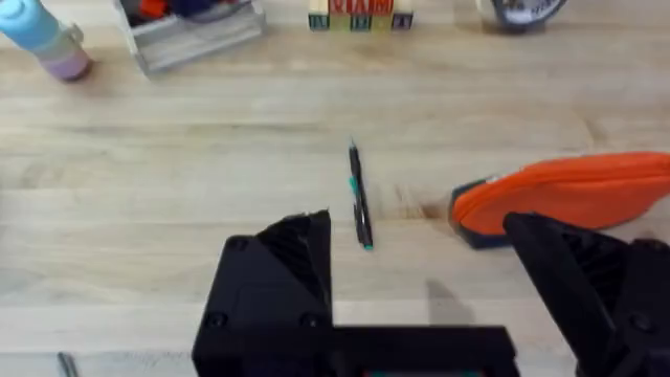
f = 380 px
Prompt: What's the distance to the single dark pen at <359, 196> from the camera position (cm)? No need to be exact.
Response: 45

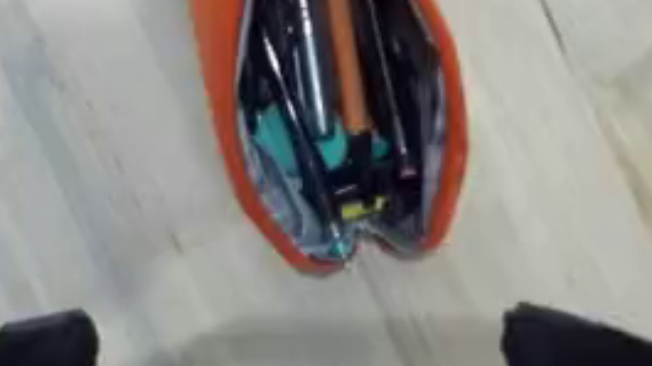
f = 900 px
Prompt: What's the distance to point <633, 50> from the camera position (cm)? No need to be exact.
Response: 45

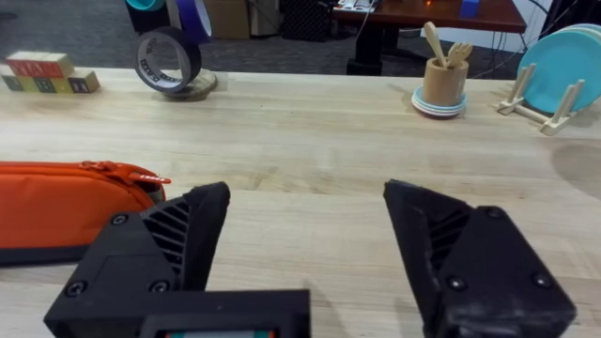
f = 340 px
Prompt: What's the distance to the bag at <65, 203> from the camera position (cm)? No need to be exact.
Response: 30

